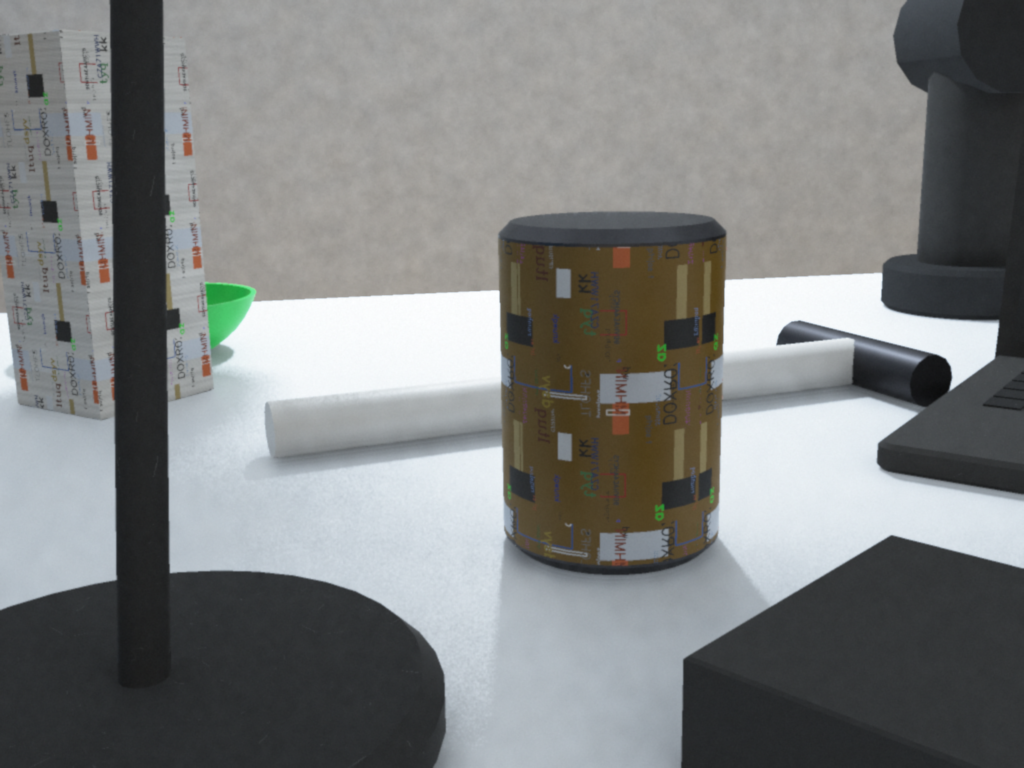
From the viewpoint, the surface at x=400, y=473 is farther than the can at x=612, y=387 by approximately 125 millimetres.
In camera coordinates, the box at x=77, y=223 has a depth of 528 millimetres.
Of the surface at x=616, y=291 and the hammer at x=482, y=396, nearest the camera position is the surface at x=616, y=291.
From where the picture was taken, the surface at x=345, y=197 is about 3631 millimetres away.
